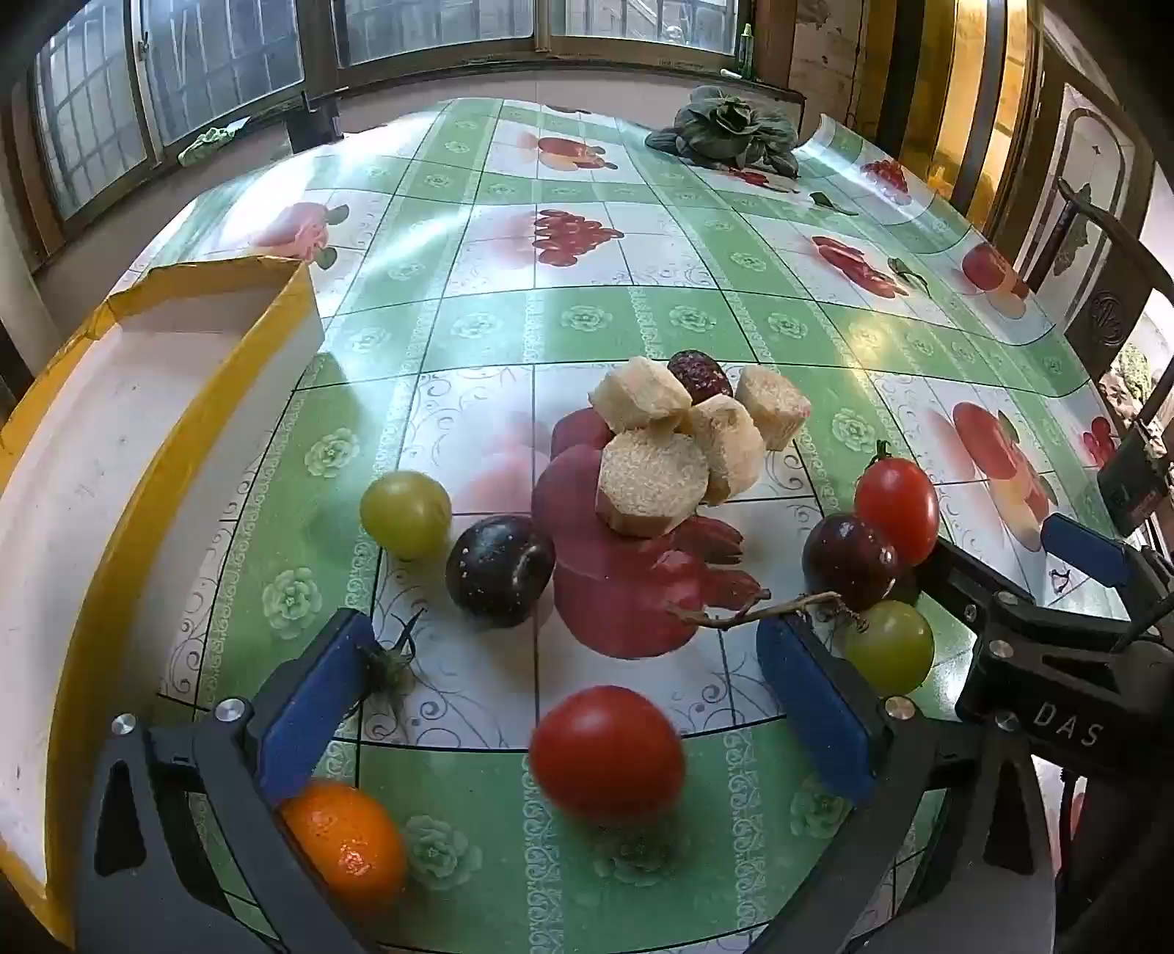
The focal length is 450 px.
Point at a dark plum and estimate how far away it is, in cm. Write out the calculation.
Pixel: (499, 564)
Edges: (474, 615), (524, 516)
Span in pixels = √((524 − 474)² + (615 − 516)²) = 111 px
True span ≈ 2.7 cm
Depth = focal length × true span ÷ span in pixels = 450 × 2.7 ÷ 111 = 10.9 cm
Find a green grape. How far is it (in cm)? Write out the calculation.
Pixel: (405, 511)
Edges: (405, 470), (405, 558)
Span in pixels = 558 − 470 = 88 px
True span ≈ 2.4 cm
Depth = focal length × true span ÷ span in pixels = 450 × 2.4 ÷ 88 = 12.3 cm
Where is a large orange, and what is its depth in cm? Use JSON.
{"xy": [340, 826], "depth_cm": 6.4}
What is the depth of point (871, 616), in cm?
9.6
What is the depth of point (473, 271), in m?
0.22
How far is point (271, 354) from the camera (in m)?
0.14
